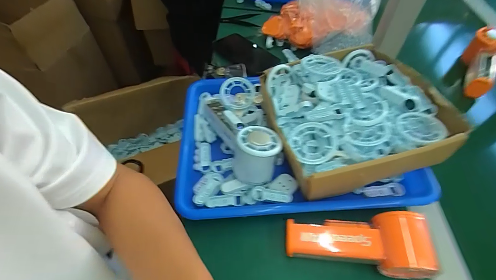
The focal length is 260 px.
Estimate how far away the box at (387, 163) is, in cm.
36.5
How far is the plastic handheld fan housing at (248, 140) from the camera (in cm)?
37.0
